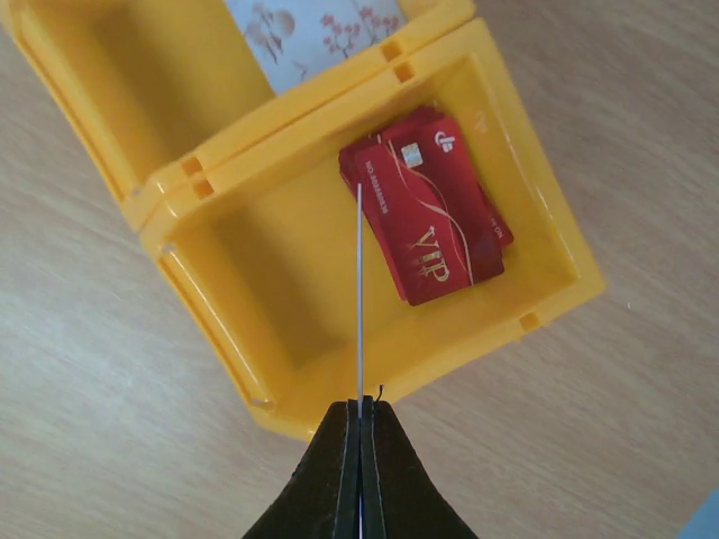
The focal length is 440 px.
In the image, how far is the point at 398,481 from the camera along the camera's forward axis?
0.060m

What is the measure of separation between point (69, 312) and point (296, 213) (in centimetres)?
14.8

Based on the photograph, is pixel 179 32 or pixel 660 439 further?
pixel 660 439

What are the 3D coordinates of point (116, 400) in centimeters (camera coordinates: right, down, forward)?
(-14.7, 8.2, 26.9)

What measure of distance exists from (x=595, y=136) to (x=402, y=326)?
0.497 ft

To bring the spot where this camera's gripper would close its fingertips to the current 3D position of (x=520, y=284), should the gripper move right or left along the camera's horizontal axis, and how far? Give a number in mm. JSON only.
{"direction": "right", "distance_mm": 76}

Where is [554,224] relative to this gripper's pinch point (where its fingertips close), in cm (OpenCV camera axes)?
(7.8, -5.1, 8.0)

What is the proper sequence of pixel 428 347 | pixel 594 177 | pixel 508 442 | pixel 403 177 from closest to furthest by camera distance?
pixel 428 347, pixel 403 177, pixel 594 177, pixel 508 442

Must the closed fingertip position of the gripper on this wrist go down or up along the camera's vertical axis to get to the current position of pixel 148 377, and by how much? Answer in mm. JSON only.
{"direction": "down", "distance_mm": 34}

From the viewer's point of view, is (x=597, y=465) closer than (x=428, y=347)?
No

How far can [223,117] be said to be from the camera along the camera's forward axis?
0.240 m

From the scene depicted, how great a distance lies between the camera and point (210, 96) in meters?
0.238

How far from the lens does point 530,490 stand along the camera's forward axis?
27.9cm

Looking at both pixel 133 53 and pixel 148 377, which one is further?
pixel 148 377

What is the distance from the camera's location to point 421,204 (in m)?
0.225

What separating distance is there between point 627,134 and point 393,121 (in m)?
0.136

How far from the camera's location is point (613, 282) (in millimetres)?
258

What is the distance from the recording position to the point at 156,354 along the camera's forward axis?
0.264 meters

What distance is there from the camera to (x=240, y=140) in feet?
0.555

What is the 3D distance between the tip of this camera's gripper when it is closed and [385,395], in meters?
0.096

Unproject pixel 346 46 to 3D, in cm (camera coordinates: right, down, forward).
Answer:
(-0.5, -10.7, 21.3)

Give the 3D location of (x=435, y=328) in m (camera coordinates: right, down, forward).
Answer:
(0.038, 0.030, 0.213)

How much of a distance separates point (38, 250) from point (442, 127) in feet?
0.778

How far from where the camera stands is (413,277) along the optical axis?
23.3 centimetres

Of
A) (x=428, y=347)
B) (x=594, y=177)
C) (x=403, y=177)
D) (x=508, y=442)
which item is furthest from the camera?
(x=508, y=442)

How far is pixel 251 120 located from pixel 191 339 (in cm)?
14.9

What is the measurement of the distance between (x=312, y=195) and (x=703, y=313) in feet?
0.796
